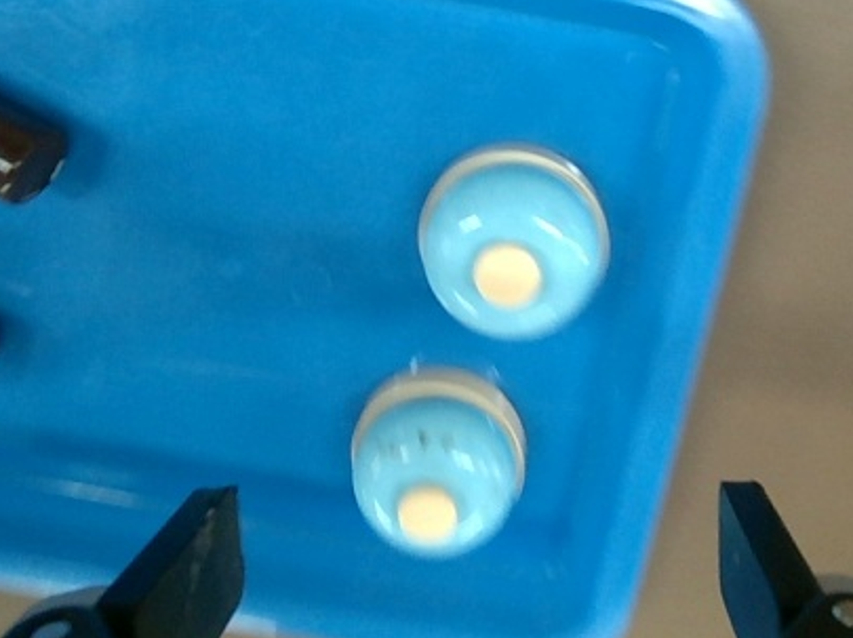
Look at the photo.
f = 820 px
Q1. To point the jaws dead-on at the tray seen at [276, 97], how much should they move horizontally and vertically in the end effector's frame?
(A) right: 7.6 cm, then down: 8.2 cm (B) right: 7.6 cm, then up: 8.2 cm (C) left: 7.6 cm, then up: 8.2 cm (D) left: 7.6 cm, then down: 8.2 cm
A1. C

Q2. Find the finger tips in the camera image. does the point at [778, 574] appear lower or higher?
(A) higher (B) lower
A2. B

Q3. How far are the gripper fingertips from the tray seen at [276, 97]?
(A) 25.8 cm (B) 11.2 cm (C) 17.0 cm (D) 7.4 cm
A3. C

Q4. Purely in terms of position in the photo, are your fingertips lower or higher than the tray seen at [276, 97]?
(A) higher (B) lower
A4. B

